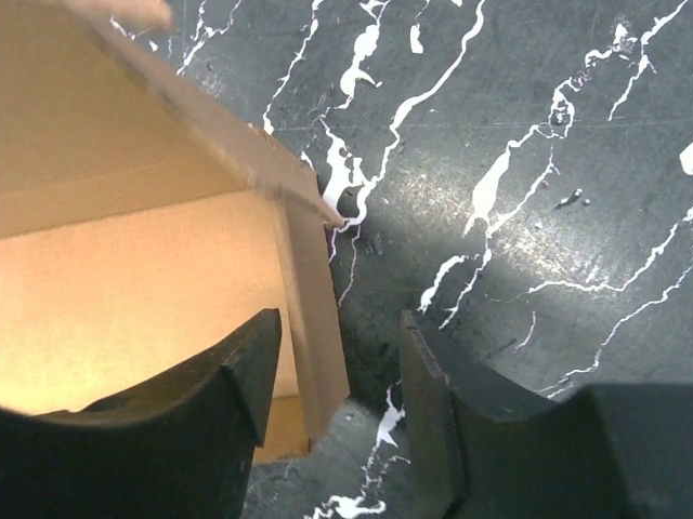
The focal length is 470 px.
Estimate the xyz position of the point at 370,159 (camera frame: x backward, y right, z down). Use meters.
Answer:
(-0.187, 0.010, -0.040)

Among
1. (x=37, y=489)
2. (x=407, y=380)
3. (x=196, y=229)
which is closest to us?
(x=37, y=489)

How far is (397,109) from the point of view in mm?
184

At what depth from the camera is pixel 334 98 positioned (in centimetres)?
19.0

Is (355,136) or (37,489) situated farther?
(355,136)

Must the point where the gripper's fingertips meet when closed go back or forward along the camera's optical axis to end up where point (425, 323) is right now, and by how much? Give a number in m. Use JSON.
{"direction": "back", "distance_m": 0.021}

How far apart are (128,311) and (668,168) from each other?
8.82 inches

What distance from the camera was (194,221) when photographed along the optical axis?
0.202 m

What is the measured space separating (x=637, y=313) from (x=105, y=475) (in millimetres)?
174

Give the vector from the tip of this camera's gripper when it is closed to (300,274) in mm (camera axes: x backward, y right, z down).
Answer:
(-5, -12, -14)

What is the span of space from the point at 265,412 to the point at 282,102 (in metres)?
0.125

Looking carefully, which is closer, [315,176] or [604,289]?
[604,289]

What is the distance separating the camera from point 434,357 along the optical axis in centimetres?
9.9

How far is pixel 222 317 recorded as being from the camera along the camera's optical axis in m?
0.200

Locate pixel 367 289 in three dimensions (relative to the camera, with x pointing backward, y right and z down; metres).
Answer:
(-0.188, 0.009, 0.012)

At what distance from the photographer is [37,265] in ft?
0.727

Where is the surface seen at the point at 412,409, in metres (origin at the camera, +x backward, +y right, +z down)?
(-0.121, 0.017, 0.039)

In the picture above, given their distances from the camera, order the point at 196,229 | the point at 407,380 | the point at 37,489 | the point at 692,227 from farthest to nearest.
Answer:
the point at 196,229, the point at 692,227, the point at 407,380, the point at 37,489

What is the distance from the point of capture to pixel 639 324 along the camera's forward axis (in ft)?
0.542

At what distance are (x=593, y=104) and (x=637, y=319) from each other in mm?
80

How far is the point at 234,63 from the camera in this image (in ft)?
0.653

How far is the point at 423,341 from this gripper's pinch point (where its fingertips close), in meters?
0.044

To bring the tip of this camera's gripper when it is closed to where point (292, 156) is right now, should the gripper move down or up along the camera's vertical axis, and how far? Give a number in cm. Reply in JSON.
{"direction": "up", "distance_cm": 6.0}

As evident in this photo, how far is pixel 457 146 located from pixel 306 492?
0.153 meters

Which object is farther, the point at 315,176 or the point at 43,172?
the point at 315,176

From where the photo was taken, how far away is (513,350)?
0.575 ft

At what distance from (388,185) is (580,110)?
0.076 meters
